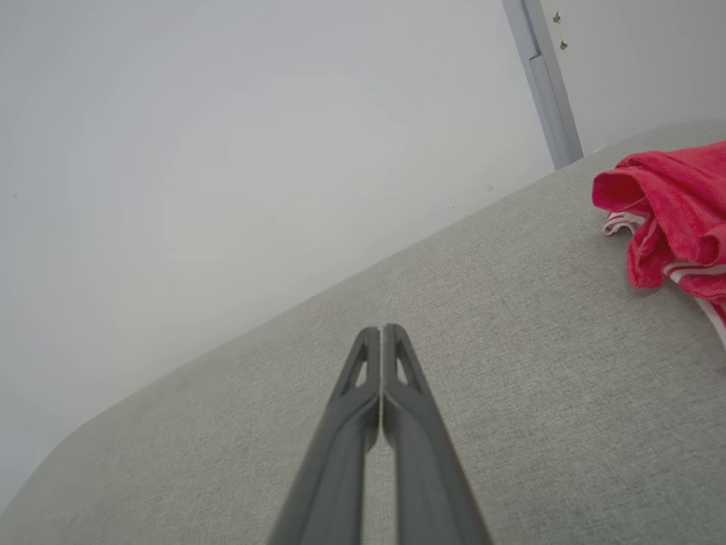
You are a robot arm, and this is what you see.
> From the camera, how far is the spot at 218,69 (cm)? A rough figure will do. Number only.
53
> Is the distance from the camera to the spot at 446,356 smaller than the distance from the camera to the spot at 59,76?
yes
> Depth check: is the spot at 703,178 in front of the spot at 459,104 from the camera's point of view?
yes
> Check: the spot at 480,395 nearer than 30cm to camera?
yes
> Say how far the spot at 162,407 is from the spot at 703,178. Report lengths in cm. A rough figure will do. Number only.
56
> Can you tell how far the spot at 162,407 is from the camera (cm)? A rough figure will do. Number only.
46
